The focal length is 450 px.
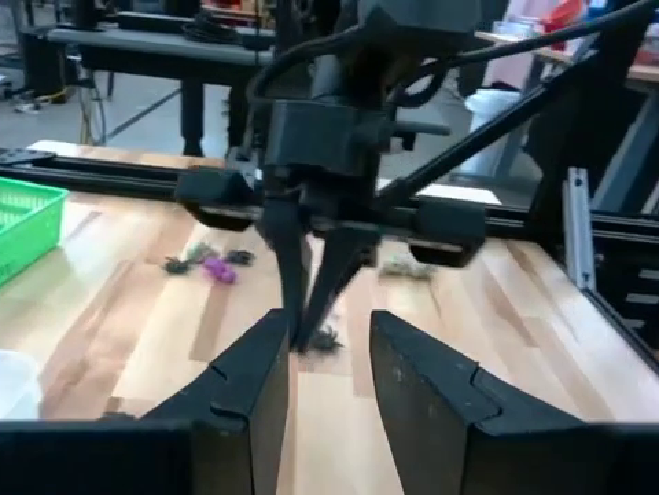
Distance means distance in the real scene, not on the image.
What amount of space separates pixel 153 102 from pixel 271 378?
410.2 centimetres

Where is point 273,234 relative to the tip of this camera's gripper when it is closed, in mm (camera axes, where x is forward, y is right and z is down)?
(153, -34, -28)

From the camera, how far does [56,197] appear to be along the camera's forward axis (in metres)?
0.428

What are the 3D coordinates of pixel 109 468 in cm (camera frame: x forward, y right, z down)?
(3.4, -1.8, 1.8)

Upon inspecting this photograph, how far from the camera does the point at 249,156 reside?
0.673 m

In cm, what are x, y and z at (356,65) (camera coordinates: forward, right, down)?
(25.2, 1.4, -10.2)

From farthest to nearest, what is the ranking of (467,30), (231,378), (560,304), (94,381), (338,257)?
(560,304), (94,381), (338,257), (467,30), (231,378)

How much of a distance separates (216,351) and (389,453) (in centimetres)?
15.1

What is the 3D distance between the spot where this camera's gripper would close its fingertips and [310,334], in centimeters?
15.1

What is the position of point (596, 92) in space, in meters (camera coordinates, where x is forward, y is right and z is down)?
(0.530, 0.301, -0.175)

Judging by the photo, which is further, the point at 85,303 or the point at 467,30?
the point at 85,303

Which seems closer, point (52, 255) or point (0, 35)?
point (52, 255)

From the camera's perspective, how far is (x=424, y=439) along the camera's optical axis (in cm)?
7.5

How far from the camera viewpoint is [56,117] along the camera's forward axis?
10.833 ft

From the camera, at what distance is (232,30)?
0.899 metres

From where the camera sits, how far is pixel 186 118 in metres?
2.501

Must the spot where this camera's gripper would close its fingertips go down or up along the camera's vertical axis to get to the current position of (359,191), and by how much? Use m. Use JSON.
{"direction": "up", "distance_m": 0.052}

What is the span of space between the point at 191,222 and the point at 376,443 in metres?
0.344

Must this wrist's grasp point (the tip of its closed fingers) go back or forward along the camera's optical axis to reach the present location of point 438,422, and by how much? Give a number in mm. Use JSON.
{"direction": "back", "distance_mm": 40}

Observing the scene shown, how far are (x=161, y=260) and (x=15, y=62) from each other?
4627 millimetres

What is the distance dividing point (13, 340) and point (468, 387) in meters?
0.372

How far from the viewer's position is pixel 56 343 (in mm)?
329

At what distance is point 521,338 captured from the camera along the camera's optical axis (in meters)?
0.429

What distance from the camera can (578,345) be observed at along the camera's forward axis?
43.5 centimetres

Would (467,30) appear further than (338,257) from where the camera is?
No

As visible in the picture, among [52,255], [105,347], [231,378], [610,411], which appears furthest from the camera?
[52,255]

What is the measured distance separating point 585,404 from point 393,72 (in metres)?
0.301
